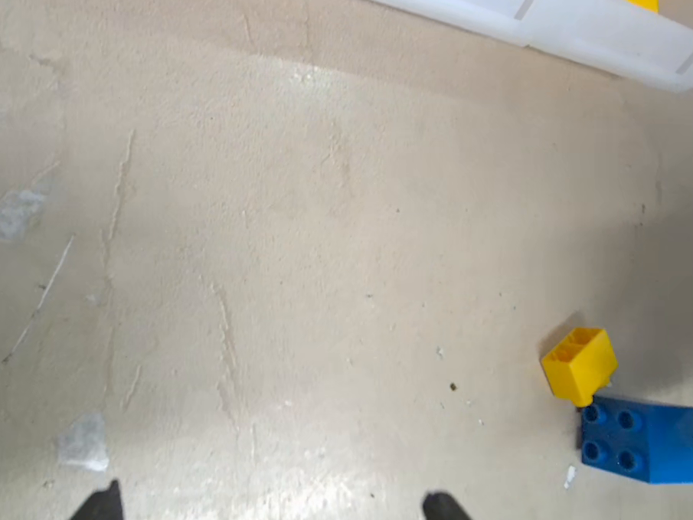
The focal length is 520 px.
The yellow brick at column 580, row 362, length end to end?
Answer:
Probably 0.037 m.
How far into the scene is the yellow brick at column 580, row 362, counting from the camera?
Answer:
Roughly 0.239 m from the viewpoint.
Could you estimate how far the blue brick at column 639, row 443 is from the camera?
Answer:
Approximately 0.230 m.
